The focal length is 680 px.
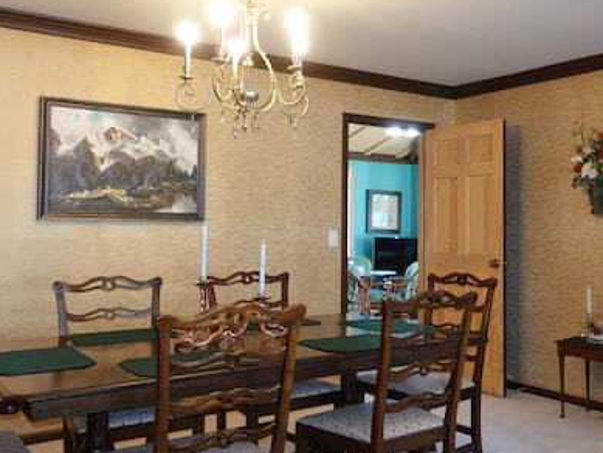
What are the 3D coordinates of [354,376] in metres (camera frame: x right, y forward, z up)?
(0.27, 3.43, -0.75)

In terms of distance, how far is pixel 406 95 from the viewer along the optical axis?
18.5 feet

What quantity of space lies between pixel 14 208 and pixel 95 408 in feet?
7.32

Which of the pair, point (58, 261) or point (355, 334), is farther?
point (58, 261)

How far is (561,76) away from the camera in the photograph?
194 inches

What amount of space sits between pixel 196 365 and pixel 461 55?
132 inches

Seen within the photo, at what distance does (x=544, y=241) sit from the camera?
5089 mm

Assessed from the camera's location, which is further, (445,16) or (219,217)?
(219,217)

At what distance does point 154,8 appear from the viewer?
3854mm

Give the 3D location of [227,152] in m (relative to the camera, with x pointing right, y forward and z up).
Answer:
(-0.52, 4.76, 0.52)

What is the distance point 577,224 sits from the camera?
15.9 feet

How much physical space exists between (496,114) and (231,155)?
90.1 inches

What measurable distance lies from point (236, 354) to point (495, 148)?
3.35 m

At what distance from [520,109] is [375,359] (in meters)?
3.24

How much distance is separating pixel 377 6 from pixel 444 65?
1519 mm

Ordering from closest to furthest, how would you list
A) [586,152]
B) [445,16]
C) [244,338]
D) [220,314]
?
[220,314] → [244,338] → [445,16] → [586,152]

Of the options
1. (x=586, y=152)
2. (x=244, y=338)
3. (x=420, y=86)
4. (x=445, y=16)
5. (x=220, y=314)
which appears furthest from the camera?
(x=420, y=86)

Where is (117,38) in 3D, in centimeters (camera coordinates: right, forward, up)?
(-117, 432, 120)

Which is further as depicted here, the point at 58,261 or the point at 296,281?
the point at 296,281

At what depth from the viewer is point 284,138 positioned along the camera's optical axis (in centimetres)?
503

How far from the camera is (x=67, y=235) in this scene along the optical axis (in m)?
4.20

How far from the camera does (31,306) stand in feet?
13.4

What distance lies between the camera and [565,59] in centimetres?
478
